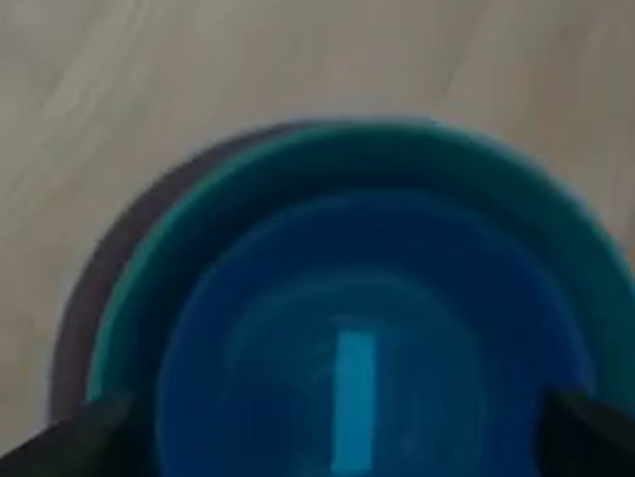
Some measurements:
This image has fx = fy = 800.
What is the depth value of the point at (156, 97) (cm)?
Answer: 30.0 centimeters
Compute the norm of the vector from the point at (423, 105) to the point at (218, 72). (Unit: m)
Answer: 0.080 meters
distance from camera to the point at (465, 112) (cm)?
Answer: 31.7 centimeters
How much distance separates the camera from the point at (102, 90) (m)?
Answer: 0.297 meters
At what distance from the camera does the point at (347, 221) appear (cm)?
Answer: 22.9 centimeters
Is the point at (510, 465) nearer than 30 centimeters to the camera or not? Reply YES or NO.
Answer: YES
